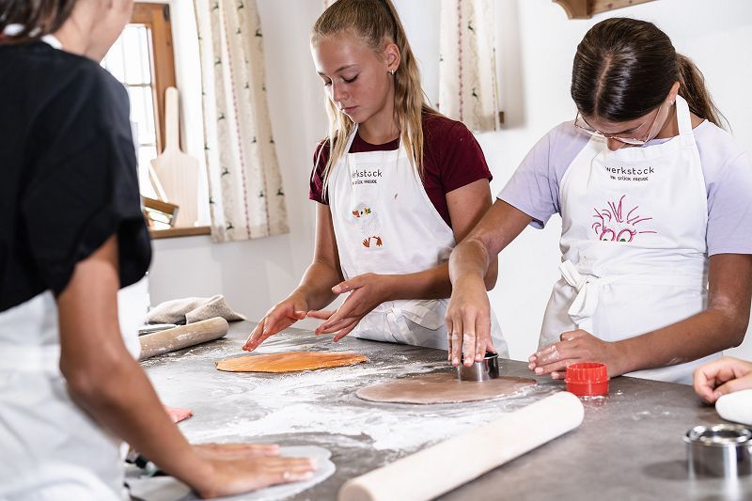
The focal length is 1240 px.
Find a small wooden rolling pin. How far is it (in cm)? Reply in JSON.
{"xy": [182, 336], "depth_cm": 242.0}
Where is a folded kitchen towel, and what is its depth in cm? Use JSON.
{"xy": [193, 310], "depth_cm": 272.0}
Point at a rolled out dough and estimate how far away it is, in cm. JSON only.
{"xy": [442, 389], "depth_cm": 186.6}
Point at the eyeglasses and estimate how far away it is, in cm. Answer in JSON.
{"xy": [616, 137], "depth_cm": 206.4}
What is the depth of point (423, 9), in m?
3.563
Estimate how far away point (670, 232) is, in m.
2.057
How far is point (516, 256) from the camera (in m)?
3.294
